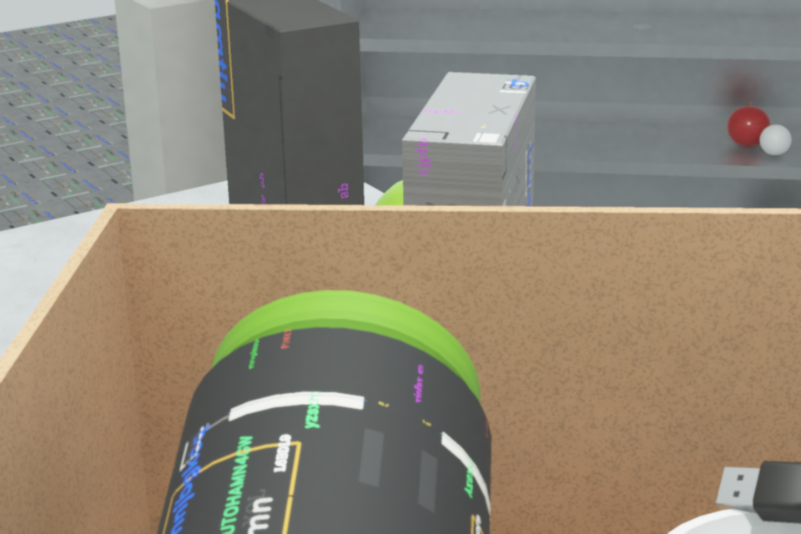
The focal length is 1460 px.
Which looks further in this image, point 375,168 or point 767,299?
point 375,168

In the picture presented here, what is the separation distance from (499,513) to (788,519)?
4.92 inches

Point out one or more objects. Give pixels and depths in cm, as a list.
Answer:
- plug (763, 491): 40.4 cm

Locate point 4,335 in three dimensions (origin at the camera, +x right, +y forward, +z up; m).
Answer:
(-0.208, 0.769, -0.036)

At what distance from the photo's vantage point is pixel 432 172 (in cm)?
53.1

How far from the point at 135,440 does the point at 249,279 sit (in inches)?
2.79

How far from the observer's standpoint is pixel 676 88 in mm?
2211

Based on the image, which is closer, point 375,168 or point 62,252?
point 62,252

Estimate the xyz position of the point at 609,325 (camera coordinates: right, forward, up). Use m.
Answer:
(0.067, 0.471, -0.019)

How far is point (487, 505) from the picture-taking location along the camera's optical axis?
356 millimetres

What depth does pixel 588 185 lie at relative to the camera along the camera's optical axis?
2.293m

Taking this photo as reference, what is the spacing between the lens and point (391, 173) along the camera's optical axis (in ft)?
7.655

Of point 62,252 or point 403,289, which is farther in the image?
point 62,252

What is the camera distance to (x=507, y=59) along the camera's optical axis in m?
2.231

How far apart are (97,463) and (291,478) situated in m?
0.145

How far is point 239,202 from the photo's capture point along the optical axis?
0.740m

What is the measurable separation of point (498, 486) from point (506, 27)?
166.1cm

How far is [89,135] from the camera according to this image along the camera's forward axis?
3917 mm
